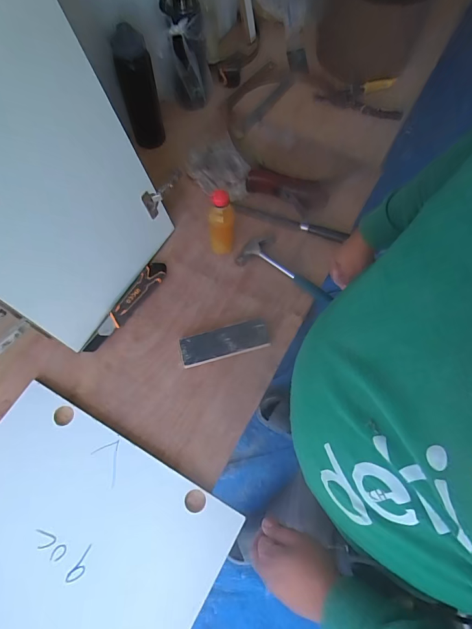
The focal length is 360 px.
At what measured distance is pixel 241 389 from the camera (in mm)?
713

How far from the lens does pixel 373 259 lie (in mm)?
631

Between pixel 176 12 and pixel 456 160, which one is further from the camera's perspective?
pixel 176 12

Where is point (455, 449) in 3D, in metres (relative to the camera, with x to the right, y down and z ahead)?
(0.113, 0.070, 0.187)

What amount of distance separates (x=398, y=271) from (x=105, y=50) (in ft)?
2.814

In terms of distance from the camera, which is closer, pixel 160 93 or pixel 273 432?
pixel 160 93

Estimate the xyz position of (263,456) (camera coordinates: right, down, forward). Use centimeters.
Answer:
(9.6, 49.3, 126.8)

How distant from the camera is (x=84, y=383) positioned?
71.9 cm

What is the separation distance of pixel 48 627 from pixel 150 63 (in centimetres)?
110.9

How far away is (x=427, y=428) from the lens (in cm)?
20.8

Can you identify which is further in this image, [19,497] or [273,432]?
[273,432]

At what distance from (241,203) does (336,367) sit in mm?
671

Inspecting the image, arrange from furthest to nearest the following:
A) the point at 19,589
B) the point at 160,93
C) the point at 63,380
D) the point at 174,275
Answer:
1. the point at 160,93
2. the point at 174,275
3. the point at 63,380
4. the point at 19,589

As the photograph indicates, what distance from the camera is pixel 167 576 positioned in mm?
593

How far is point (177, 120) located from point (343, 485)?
1006 millimetres

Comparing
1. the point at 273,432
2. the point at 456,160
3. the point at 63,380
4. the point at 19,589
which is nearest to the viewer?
the point at 456,160

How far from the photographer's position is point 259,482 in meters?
1.215

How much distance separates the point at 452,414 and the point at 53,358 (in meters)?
0.716

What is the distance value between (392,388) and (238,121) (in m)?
1.080

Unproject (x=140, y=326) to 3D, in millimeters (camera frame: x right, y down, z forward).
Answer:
(-200, 25, 762)

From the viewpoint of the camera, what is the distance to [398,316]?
252 millimetres

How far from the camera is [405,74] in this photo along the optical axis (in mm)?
1032

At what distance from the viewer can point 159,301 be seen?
779mm
